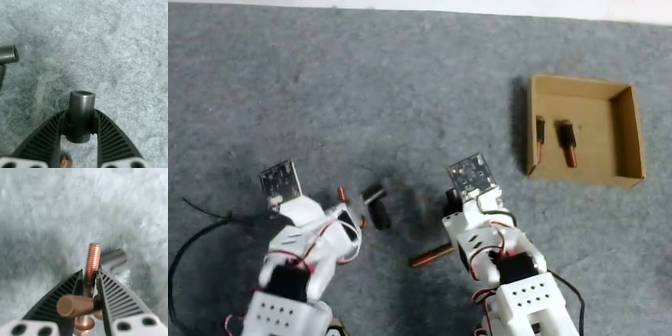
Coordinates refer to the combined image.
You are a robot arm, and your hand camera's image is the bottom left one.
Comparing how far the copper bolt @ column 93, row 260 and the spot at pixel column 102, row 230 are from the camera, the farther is the spot at pixel column 102, row 230.
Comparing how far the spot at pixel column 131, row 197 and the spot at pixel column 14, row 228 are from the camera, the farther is the spot at pixel column 131, row 197.
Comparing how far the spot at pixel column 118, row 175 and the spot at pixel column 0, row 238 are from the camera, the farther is the spot at pixel column 118, row 175.
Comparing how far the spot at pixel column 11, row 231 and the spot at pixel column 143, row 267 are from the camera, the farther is the spot at pixel column 143, row 267.
